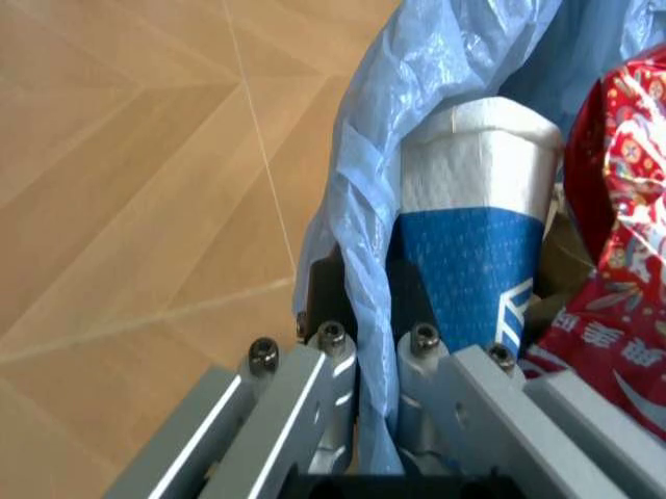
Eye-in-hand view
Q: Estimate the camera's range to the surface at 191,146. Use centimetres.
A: around 63.4 centimetres
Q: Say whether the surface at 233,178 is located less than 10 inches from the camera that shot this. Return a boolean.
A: false
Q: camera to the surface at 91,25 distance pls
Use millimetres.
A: around 741 millimetres
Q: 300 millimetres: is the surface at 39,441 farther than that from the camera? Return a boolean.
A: true
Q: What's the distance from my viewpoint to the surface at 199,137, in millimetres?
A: around 648 millimetres
